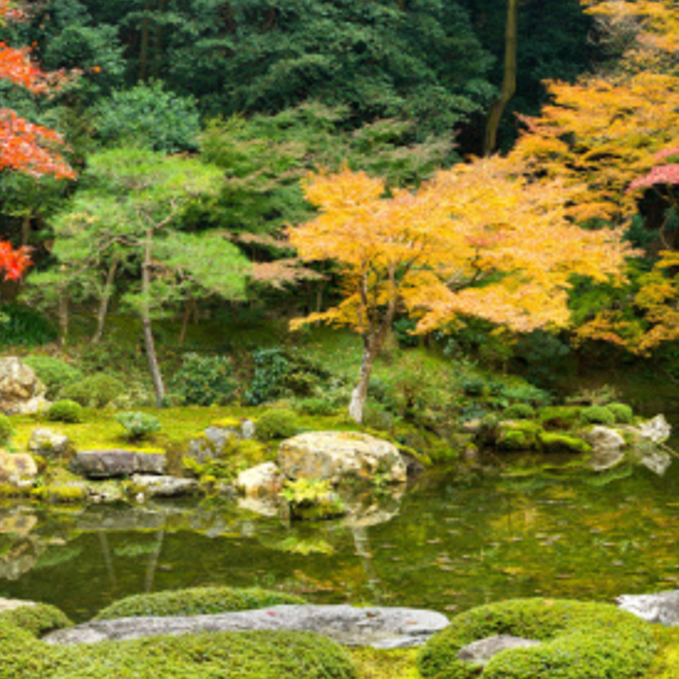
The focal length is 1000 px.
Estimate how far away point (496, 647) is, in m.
4.195
